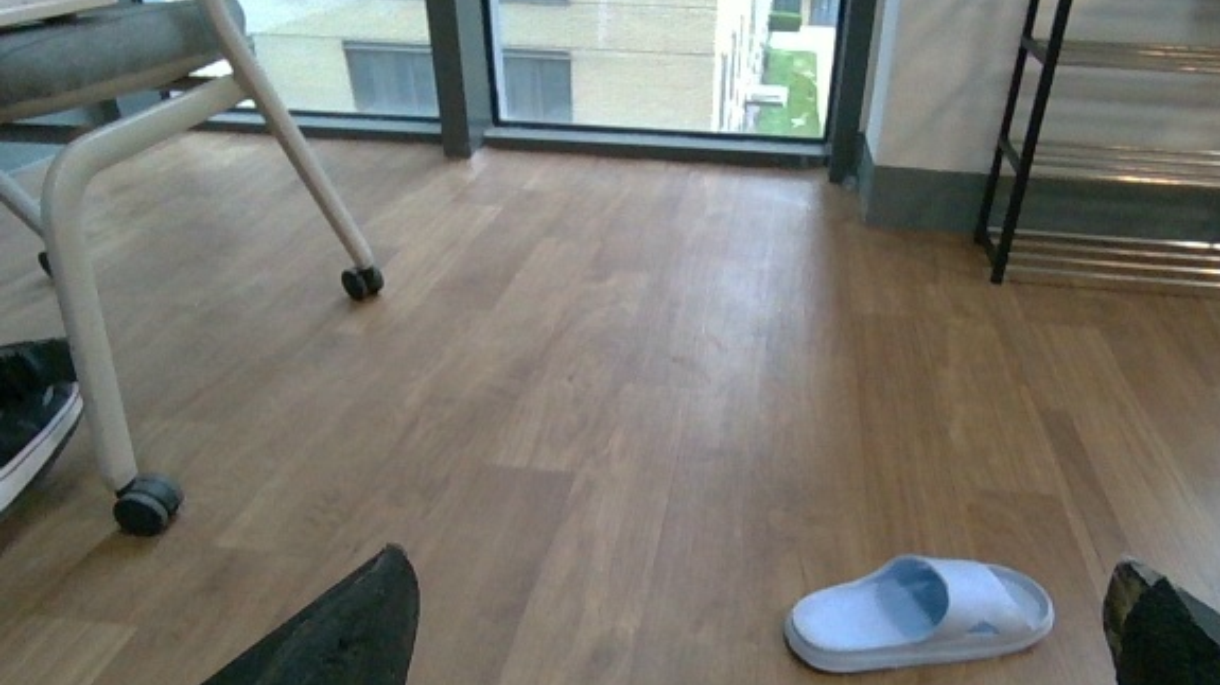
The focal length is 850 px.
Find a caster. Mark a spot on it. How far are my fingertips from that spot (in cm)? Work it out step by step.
Where the fingertips would meet: pixel (752, 578), depth ≈ 10.2 cm
Caster: pixel (149, 503), depth ≈ 83.0 cm
Ahead = object depth - fingertip depth = 83.0 - 10.2 = 72.8 cm
Right of the fingertips ≈ -53.1 cm
Down from the fingertips ≈ 8.1 cm
Total distance = √(ahead² + right² + down²) = √(72.8² + (-53.1)² + 8.1²) = 90.5 cm
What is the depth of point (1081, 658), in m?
0.726
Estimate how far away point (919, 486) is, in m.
0.921
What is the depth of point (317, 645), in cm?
7.9
